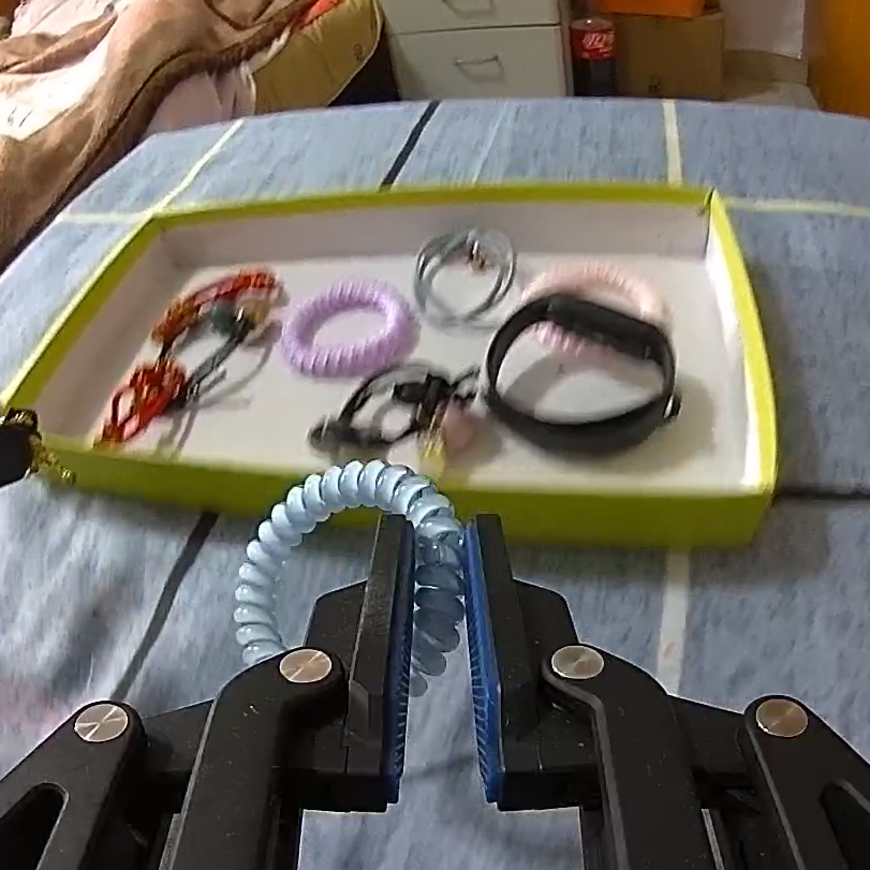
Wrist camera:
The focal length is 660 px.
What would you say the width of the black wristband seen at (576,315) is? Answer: I'd say 6.7 centimetres.
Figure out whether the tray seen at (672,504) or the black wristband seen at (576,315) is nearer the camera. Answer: Closer: the tray
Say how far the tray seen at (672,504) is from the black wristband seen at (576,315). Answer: Best guess: 8.1 centimetres.
